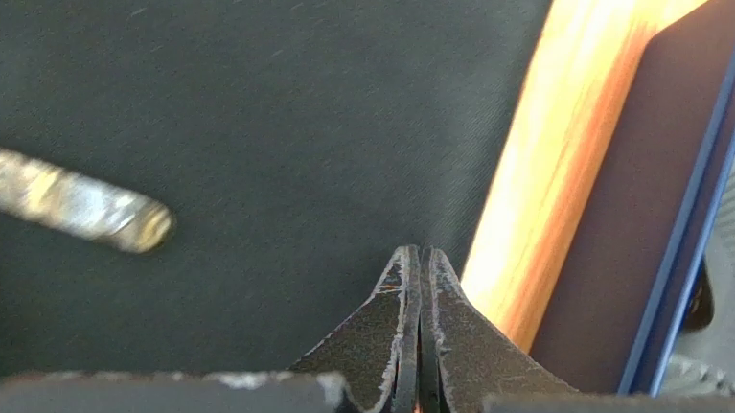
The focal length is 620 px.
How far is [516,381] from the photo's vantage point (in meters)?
0.07

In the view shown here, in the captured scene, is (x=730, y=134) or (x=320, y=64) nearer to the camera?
(x=730, y=134)

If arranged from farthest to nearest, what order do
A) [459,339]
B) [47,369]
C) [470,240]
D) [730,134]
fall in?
[470,240]
[47,369]
[730,134]
[459,339]

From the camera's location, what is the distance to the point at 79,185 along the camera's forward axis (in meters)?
0.15

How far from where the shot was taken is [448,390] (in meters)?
0.07

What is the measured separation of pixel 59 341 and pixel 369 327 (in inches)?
3.63

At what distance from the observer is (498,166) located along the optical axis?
18.5 centimetres

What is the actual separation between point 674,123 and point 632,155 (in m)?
0.02

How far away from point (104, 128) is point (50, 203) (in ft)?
0.07

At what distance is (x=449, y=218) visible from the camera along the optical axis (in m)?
0.17

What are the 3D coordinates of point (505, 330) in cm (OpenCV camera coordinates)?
(4.0, 3.6, 17.8)

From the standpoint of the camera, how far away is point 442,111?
0.17 meters

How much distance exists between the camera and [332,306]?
16.0 centimetres

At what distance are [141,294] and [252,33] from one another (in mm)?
72

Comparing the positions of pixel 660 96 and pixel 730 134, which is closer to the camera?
pixel 730 134

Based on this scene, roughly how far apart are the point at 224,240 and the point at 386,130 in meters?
0.05

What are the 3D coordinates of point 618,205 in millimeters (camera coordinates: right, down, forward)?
(68, 0, 164)

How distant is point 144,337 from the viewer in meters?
0.15

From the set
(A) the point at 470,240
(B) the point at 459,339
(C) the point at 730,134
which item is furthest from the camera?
(A) the point at 470,240

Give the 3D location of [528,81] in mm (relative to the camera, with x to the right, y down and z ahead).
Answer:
(51, -39, 190)

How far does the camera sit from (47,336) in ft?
0.50

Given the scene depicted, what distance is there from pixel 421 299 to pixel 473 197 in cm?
6.8
